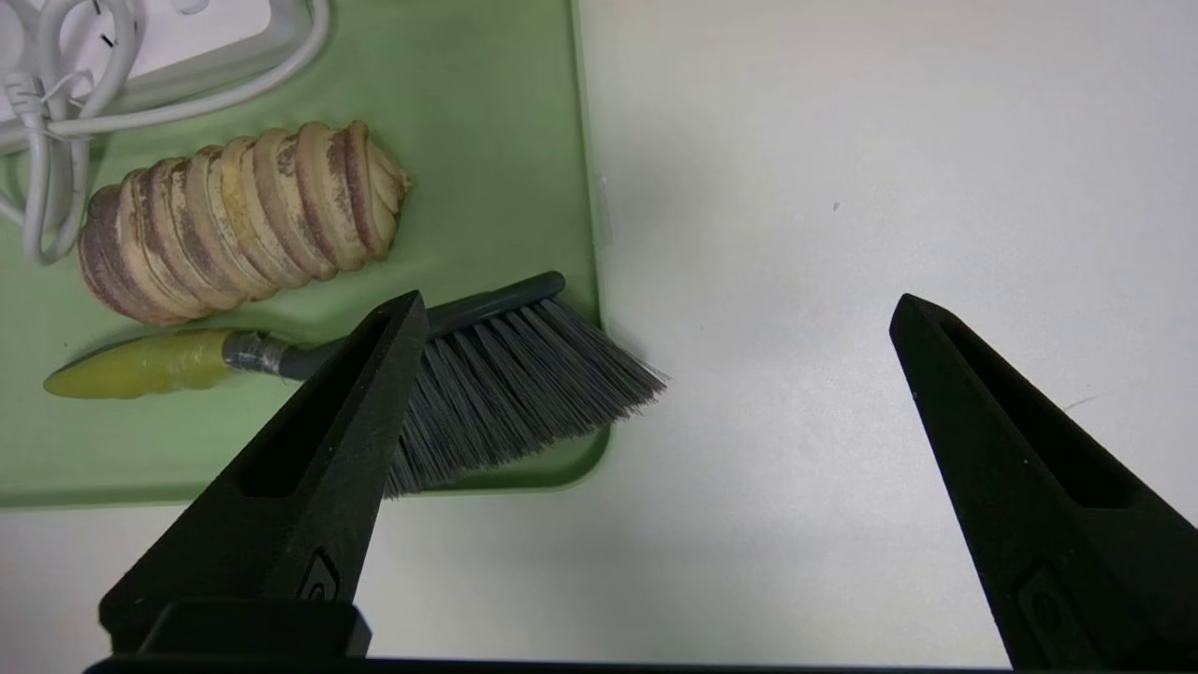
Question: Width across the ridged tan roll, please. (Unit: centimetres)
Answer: 6.5 centimetres

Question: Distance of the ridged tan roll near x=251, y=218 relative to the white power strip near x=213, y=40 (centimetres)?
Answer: 7.7 centimetres

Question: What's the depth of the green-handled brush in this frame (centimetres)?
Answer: 24.5 centimetres

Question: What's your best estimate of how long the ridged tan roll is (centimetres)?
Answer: 15.0 centimetres

